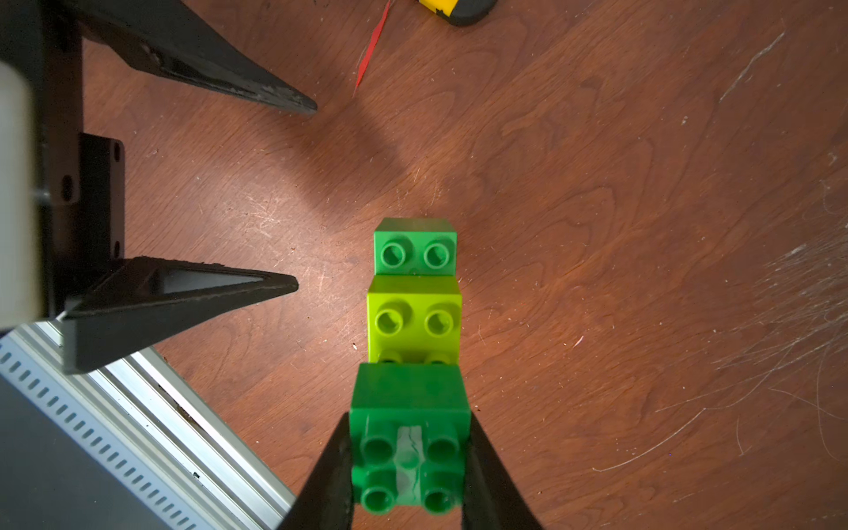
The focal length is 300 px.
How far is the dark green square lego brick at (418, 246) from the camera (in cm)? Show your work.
Actual size ≈ 2.9 cm
Edge pixels: (374, 246), (456, 247)
Apparent size = sqrt((456 - 374)^2 + (247 - 246)^2) = 82 px
Depth = focal length * actual size / apparent size = 300 * 2.9 / 82 = 10.6 cm
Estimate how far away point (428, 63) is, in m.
0.215
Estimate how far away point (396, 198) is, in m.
0.241
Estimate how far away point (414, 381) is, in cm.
8.7
